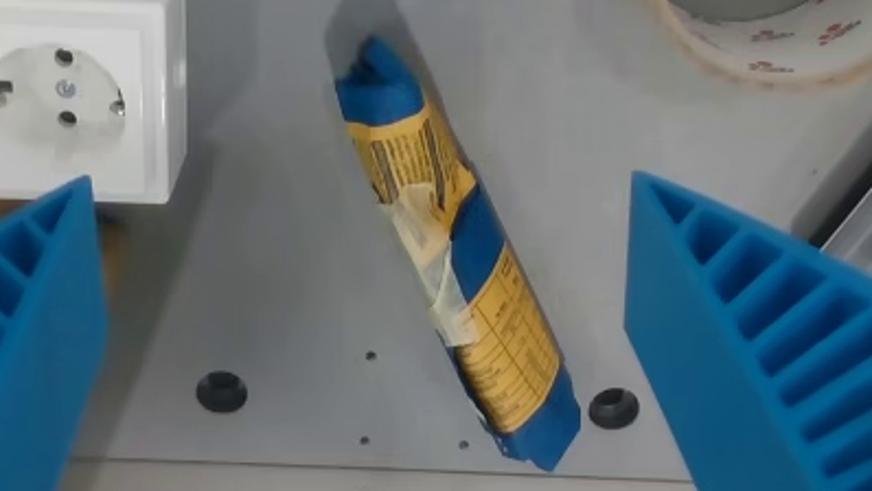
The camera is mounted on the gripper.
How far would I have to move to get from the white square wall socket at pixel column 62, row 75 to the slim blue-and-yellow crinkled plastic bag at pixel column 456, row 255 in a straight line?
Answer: About 0.131m
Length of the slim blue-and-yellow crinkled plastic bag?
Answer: About 0.155m
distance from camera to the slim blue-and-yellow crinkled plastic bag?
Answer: About 0.412m
